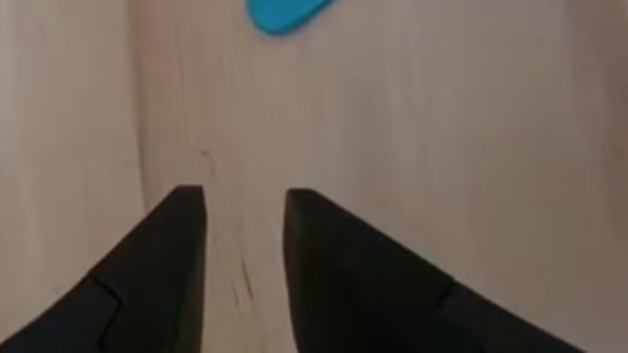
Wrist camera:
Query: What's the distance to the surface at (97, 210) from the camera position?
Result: 22.9 cm
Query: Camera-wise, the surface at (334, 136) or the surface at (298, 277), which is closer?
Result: the surface at (298, 277)
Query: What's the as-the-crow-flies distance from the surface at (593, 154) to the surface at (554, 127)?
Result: 1.1 cm
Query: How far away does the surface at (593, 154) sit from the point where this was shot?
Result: 19.5 cm
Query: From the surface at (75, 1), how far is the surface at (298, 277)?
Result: 16.9 cm
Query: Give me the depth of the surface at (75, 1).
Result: 23.1 cm
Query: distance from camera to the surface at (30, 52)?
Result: 23.6 cm
